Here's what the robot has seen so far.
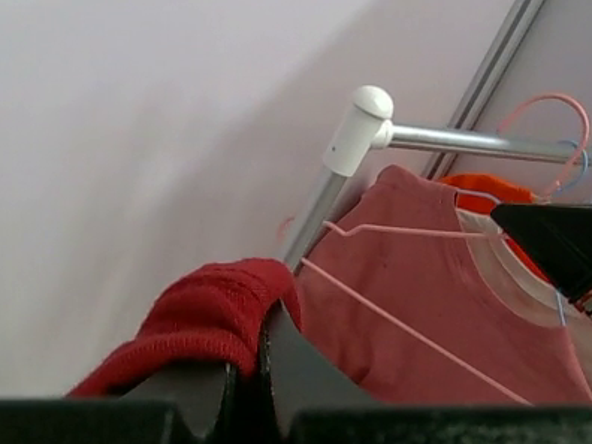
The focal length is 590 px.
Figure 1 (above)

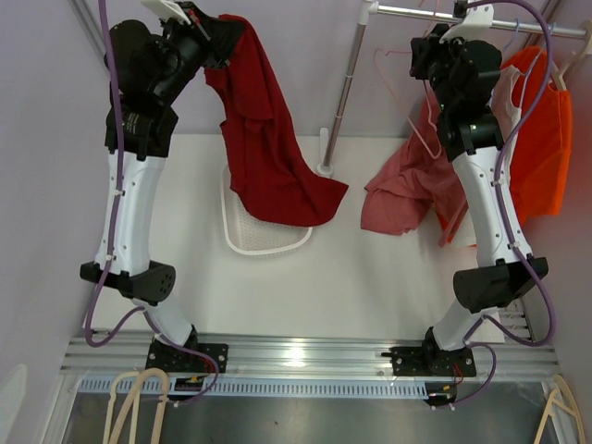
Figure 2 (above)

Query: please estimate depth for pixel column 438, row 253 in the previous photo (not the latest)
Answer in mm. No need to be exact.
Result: 758mm.
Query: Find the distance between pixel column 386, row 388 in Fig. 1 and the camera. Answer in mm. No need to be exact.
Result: 843mm.
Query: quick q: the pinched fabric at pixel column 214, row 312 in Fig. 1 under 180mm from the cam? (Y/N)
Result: Y.
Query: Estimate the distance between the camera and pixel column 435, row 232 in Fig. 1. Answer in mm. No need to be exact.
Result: 746mm.
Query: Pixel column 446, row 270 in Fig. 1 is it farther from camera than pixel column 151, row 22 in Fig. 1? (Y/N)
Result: Y.
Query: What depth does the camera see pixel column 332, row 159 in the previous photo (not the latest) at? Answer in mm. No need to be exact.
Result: 429mm.
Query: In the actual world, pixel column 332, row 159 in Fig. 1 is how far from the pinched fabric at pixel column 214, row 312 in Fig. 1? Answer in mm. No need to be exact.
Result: 331mm.
